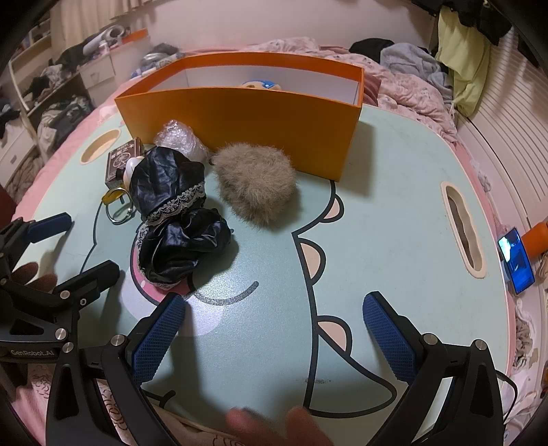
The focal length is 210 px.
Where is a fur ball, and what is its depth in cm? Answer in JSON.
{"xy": [255, 187], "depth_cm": 11.8}
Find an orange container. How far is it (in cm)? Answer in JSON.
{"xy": [240, 127], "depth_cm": 14.2}
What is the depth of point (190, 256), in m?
0.11
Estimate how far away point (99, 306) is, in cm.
10.6
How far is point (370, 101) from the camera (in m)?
0.27
